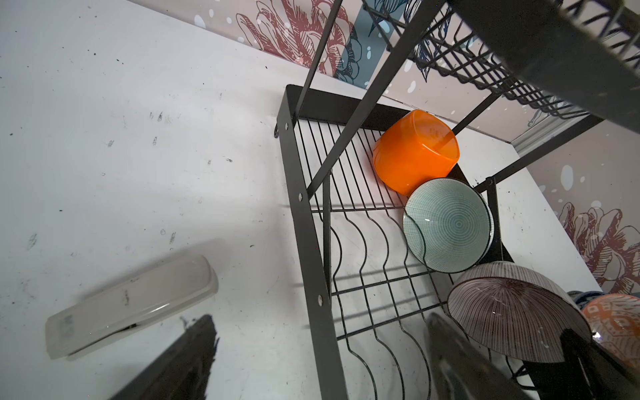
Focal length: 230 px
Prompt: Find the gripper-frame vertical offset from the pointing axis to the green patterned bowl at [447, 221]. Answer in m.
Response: The TCP, moving up or down in the gripper's frame to center on the green patterned bowl at [447, 221], needs to go 0.078 m down.

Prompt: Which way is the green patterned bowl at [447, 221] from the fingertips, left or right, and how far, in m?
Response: To be in line with the green patterned bowl at [447, 221], the fingertips should slide 0.177 m right.

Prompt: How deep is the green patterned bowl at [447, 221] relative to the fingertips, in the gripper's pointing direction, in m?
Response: The axial distance from the jaws to the green patterned bowl at [447, 221] is 0.193 m.

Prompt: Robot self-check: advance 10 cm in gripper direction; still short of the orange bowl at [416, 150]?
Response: yes

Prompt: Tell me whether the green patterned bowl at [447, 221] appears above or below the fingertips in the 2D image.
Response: In the 2D image, the green patterned bowl at [447, 221] is above the fingertips.

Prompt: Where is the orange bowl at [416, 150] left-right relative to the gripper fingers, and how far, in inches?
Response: The TCP must translate sideways to align with the orange bowl at [416, 150], by 5.3 in right.

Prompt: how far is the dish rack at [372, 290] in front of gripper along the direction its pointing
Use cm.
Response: The fingertips would draw even with the dish rack at [372, 290] after a forward move of 13.5 cm.

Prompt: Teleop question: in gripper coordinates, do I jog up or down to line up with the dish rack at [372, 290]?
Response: In the tool frame, the vertical direction toward the dish rack at [372, 290] is down.

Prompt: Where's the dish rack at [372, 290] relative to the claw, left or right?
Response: The lateral correction needed for the dish rack at [372, 290] is to the right.

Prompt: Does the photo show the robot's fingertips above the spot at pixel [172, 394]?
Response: Yes.

